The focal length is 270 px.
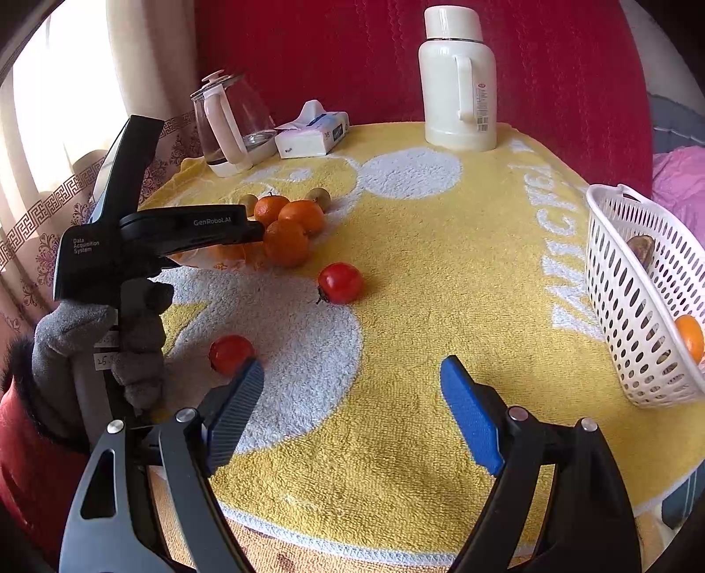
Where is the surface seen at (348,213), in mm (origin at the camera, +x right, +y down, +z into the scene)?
(-1, -75, 264)

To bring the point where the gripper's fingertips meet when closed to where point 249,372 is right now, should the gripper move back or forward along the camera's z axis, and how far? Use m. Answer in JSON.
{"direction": "back", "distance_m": 0.028}

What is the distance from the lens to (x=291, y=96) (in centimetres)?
71.4

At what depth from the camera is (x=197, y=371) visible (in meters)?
0.16

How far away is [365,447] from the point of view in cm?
11.6

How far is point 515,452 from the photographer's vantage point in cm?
5.6

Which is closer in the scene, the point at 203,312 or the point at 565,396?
the point at 565,396

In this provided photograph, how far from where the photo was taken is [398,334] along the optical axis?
0.16 meters

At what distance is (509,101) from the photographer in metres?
0.55

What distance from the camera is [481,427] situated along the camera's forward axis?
0.237ft

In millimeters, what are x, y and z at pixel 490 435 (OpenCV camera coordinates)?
(44, 45, 67)

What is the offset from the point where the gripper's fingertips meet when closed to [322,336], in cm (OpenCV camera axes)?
(-1.8, -0.6, 4.1)

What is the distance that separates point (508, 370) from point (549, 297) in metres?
0.07

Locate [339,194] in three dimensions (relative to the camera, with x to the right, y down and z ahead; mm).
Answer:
(-11, -106, 293)

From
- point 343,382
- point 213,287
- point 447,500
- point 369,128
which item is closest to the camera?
point 447,500

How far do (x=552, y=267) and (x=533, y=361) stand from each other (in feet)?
0.29

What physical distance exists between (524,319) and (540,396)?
53 millimetres

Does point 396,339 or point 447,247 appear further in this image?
point 447,247

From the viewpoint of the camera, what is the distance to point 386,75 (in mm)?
614

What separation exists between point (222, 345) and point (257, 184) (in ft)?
0.88

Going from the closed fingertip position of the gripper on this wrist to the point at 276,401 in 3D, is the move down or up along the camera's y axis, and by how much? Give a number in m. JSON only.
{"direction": "down", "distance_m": 0.029}

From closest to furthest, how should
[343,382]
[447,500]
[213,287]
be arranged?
[447,500], [343,382], [213,287]

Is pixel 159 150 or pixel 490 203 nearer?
pixel 490 203

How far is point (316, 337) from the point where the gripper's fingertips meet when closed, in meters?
0.05

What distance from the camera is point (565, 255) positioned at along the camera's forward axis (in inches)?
6.88

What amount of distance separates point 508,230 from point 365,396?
0.19m

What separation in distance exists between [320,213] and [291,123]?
289mm
